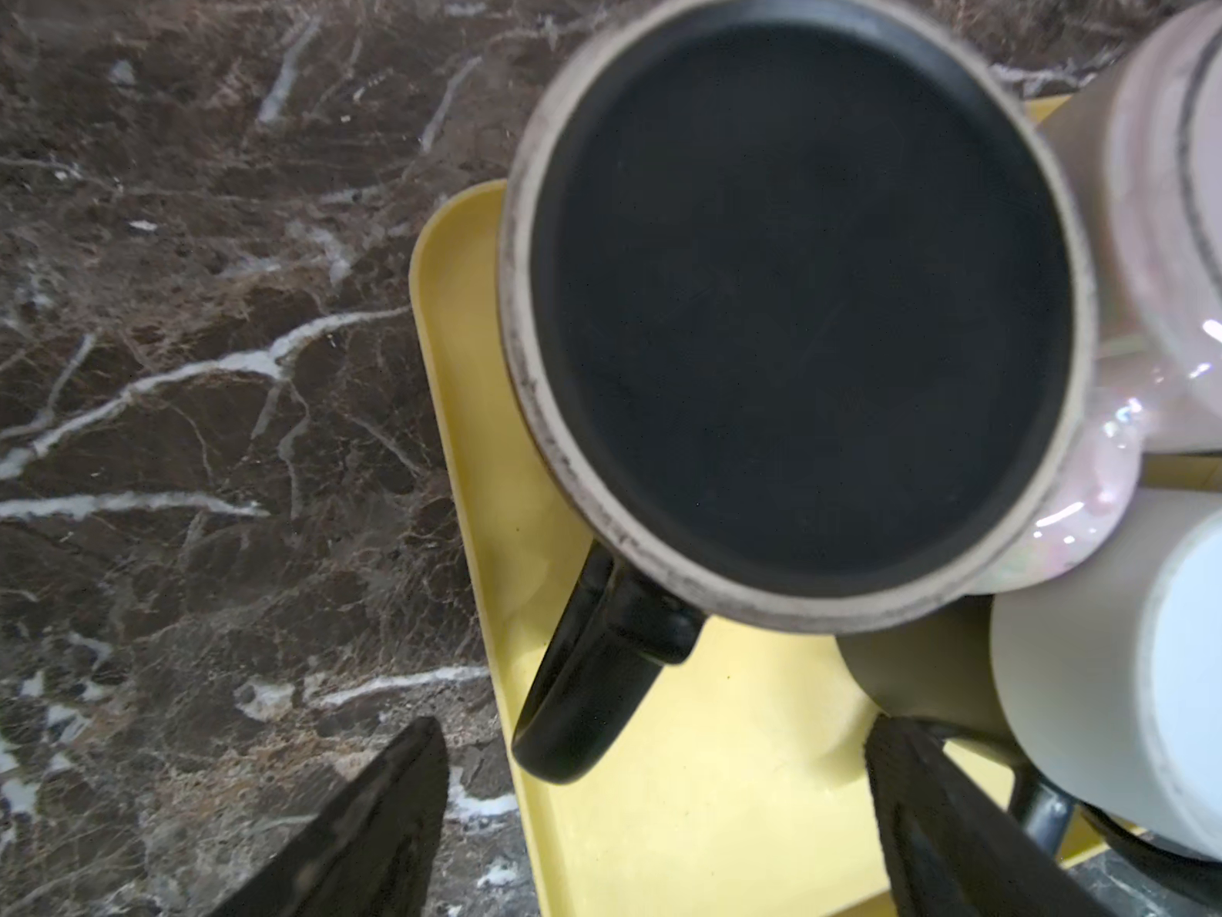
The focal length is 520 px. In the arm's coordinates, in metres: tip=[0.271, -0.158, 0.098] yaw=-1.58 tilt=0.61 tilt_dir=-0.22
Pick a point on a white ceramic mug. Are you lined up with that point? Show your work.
White ceramic mug: at (1203, 668)
Spot straight below the gripper: (618, 646)
Error right in the image ≈ 0.105 m
Error up in the image ≈ 0.013 m (as if seen from straight overhead; perspective puts the point's pixel below the landing spot)
Image right, in the arm's axes = (cos(yaw), sin(yaw)) = (cos(-1.58), sin(-1.58)) = (-0.009, -1.000)
Image up, in the arm's axes = (-sin(yaw), cos(yaw)) = (1.000, -0.009)
Move = error right * image right + error up * image up = 0.105 * (-0.009, -1.000) + 0.013 * (1.000, -0.009) = (0.012, -0.105) m
Target = tip + move = (0.271, -0.158) + (0.012, -0.105) = (0.283, -0.263) m
Length of the move = sqrt(0.012^2 + (-0.105)^2) = 0.106 m
Lined up (within 0.02 m)? 0.106 >= 0.02, so no
